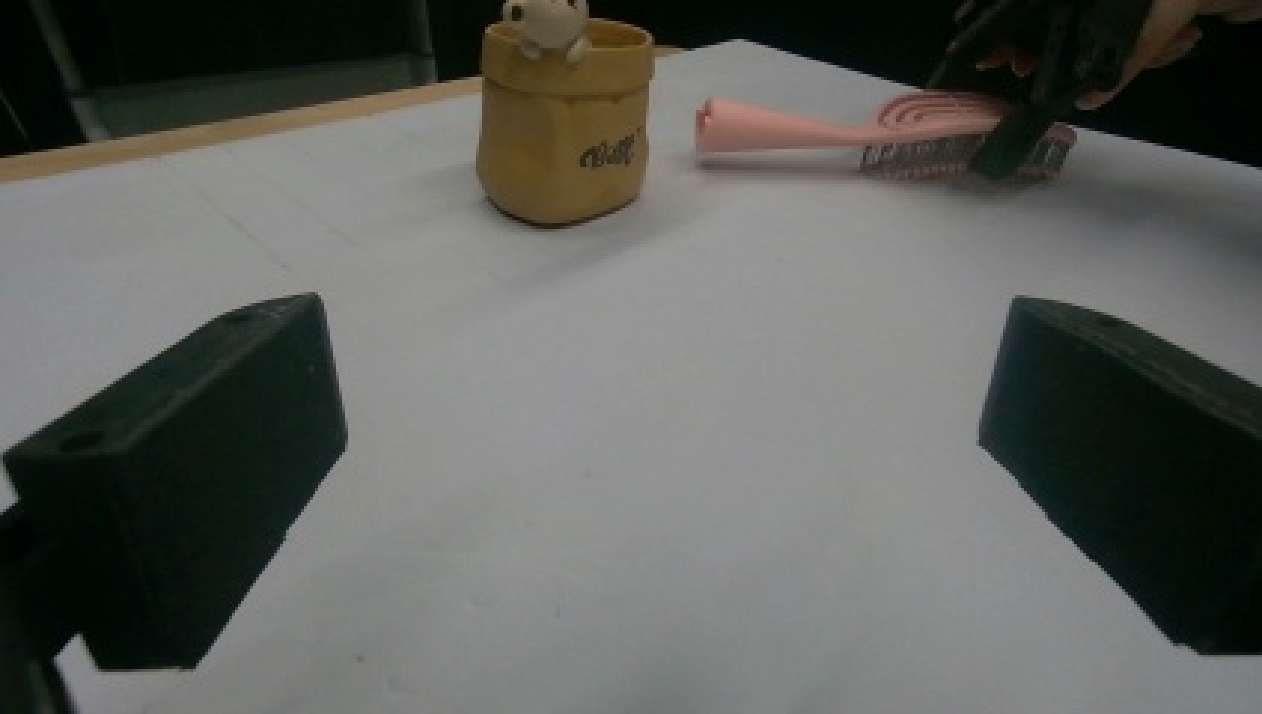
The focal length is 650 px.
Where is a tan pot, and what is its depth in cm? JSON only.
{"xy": [564, 147], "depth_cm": 28.2}
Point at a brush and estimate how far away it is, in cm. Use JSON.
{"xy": [927, 132], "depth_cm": 36.8}
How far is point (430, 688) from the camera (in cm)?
13.5
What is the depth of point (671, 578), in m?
0.160
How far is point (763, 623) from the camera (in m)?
0.152
